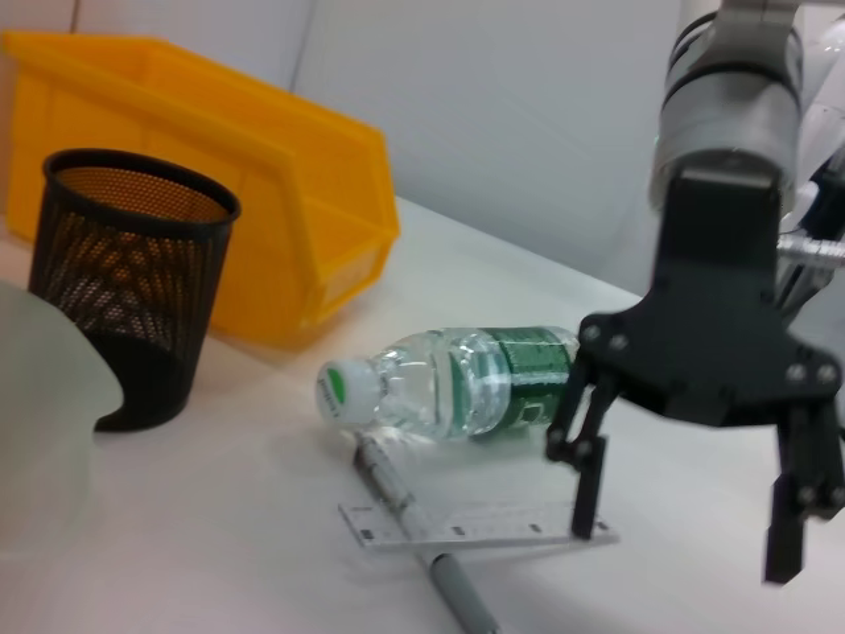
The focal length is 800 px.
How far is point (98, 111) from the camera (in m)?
0.446
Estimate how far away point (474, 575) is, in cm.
35.6
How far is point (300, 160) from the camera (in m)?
0.558
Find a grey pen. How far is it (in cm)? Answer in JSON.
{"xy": [446, 575], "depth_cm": 33.6}
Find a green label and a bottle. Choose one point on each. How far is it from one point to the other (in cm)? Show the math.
Green label: pixel (535, 353), depth: about 45.9 cm
Bottle: pixel (453, 382), depth: about 41.9 cm
Offset in the image plane: about 5.1 cm
Depth offset = 45.9 - 41.9 = 4.0 cm
Distance = sqrt(offset in the image plane^2 + depth offset^2) = sqrt(5.1^2 + 4.0^2) = 6.5 cm
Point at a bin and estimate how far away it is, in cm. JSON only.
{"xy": [312, 181], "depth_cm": 56.0}
